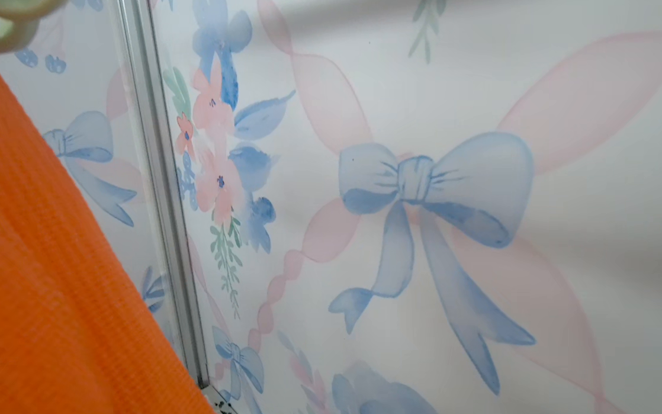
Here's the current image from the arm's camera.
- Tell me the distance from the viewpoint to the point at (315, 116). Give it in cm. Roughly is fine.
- 35 centimeters.
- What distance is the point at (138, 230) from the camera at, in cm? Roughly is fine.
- 56 centimeters.
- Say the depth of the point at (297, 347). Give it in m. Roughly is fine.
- 0.43 meters.
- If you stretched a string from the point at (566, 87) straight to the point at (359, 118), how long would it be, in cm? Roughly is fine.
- 13 centimeters.
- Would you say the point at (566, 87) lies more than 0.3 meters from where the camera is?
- No.
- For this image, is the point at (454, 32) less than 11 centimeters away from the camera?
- No.
